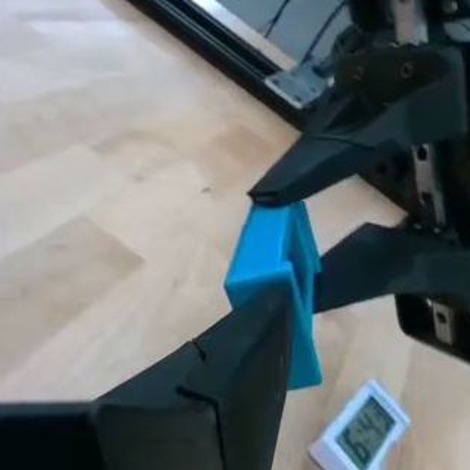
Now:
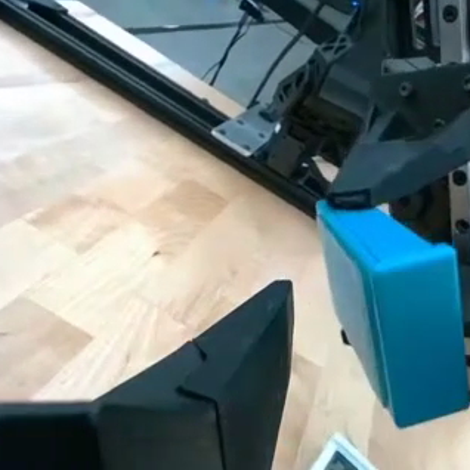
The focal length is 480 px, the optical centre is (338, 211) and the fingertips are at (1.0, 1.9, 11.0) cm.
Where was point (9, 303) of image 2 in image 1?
[71, 220]
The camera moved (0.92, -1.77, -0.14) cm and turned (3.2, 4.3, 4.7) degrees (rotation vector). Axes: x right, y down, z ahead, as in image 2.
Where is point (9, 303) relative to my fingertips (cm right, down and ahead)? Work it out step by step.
In image 1: (71, 220)
Lens distortion: small
Without the rotation = (71, 220) rotated by (-3.2, -4.3, -4.7) degrees = (23, 272)
Shift in y = 272 - 303 = -31 px
Pixels from centre = 272 - 211 = 61 px
Depth = (focal length * move down - pixels from centre * move ahead) / shift = (480 * (-1.77) - 61 * (-0.14)) / (-31) = (-849.6 - (-8.54)) / (-31) = -841.06 / (-31) = 27.1 cm
Right of the camera: about -18.8 cm
Down from the camera: about 5.3 cm
From the fingertips = (right, down, depth) - fingertips = (-18.8, 5.3, 27.1) - (1.0, 1.9, 11.0) = (-19.8, 3.4, 16.1) cm
Would closing now pinch that exact spot? no
